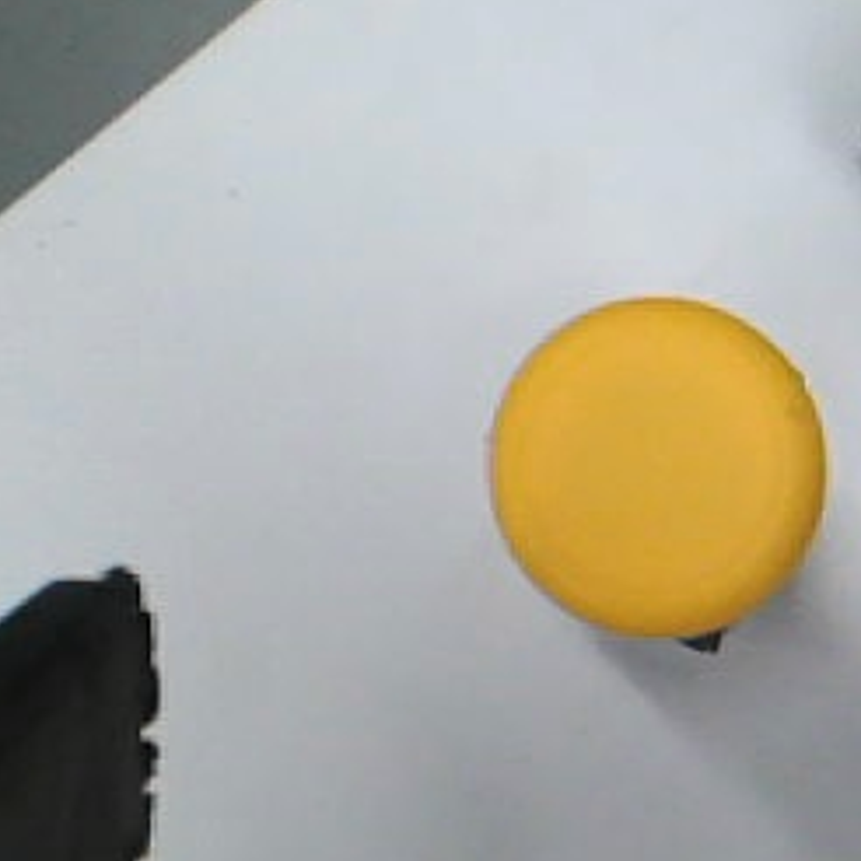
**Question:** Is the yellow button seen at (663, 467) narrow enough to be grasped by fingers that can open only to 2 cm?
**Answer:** no

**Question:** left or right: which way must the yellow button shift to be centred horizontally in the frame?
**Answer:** left

